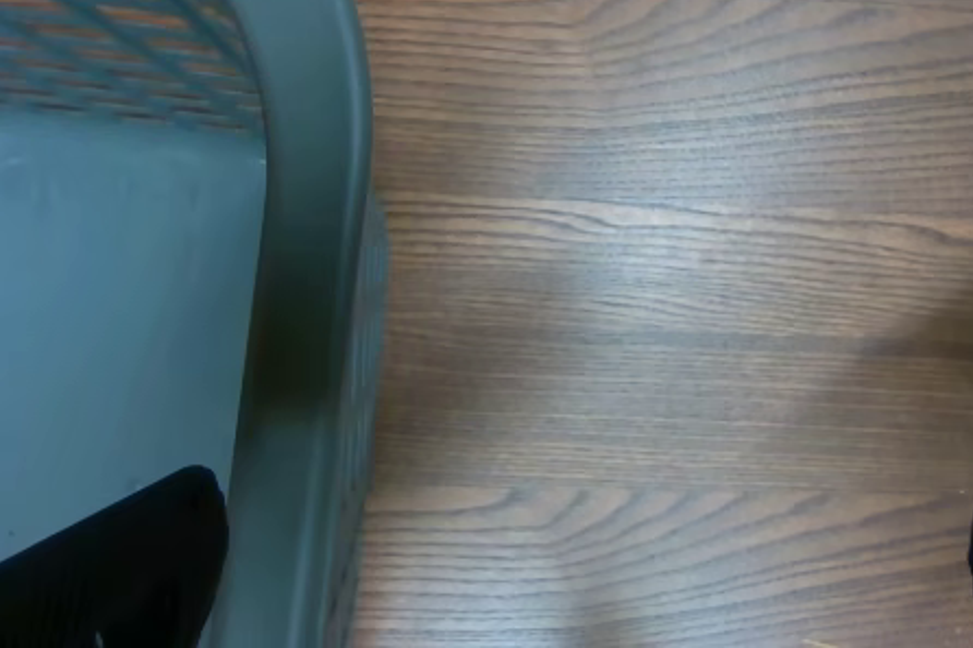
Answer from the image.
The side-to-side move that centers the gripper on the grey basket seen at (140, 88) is 7.2 in left.
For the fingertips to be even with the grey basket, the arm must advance 8.6 in.
